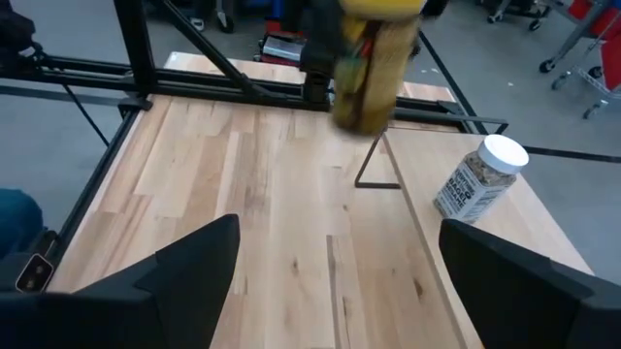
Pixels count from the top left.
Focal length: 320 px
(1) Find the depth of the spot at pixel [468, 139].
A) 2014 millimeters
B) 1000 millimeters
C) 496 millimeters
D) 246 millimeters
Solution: C
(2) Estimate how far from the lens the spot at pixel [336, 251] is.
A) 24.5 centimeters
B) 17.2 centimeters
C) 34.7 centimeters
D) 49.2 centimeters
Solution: D
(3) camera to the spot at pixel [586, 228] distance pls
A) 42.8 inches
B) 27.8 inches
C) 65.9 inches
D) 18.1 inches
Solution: C
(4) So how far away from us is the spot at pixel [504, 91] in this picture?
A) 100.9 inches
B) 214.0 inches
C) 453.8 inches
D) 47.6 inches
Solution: A
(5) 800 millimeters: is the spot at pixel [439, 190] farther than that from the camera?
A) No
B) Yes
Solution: A
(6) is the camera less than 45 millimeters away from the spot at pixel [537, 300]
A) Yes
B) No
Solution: B
